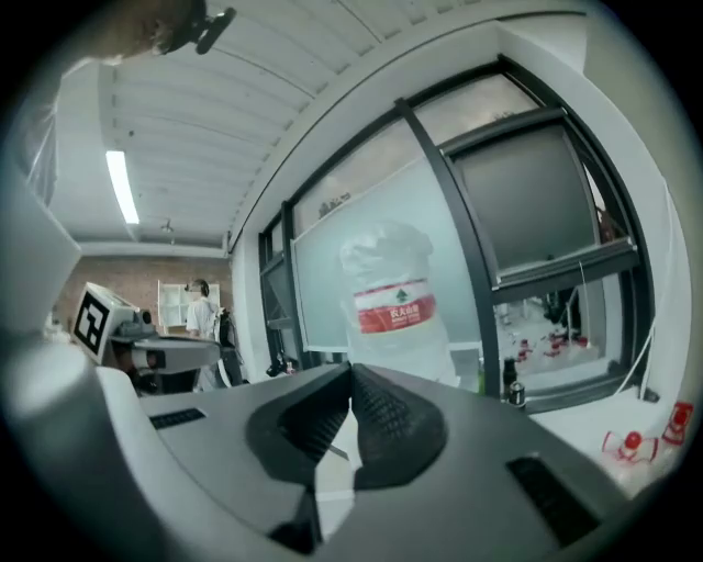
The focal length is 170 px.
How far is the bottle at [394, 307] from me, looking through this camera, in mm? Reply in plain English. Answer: The bottle at [394, 307] lies at roughly 349 mm from the camera.
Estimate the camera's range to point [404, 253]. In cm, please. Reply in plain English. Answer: The depth of point [404, 253] is 36.1 cm.
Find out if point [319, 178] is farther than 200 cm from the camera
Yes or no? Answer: no
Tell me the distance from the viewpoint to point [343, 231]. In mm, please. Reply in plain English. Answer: Along the camera's viewing axis, point [343, 231] is 1348 mm out.
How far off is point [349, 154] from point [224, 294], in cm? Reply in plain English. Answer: Point [349, 154] lies at a distance from point [224, 294] of about 311.1 cm.
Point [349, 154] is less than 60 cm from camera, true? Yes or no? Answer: no
